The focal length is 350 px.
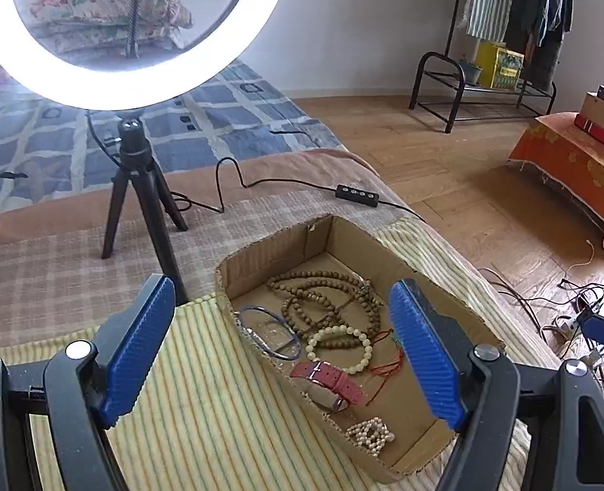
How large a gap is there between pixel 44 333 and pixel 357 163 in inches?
23.31

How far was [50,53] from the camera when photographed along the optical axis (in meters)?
0.17

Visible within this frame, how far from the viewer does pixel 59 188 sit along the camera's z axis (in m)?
0.48

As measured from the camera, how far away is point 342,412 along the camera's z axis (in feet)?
0.95

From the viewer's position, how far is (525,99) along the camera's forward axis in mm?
2431

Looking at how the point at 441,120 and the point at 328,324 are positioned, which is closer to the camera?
the point at 328,324

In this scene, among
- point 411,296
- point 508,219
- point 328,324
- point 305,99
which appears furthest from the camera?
point 305,99

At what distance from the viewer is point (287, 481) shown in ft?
0.80

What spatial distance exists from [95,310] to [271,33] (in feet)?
5.13

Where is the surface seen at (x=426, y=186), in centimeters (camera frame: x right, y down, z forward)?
(47.5, -21.1, 124.2)

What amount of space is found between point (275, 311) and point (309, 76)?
5.407ft

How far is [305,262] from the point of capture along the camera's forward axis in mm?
425

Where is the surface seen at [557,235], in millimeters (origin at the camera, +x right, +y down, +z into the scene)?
(1023, 9, 1110)

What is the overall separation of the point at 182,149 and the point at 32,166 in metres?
0.31

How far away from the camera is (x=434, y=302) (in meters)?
0.34

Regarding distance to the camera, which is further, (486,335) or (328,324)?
(328,324)

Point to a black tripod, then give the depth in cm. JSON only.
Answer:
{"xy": [152, 212], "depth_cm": 31.5}

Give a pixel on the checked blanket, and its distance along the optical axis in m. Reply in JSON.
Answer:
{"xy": [25, 263], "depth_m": 0.346}

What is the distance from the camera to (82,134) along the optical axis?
62.5 cm
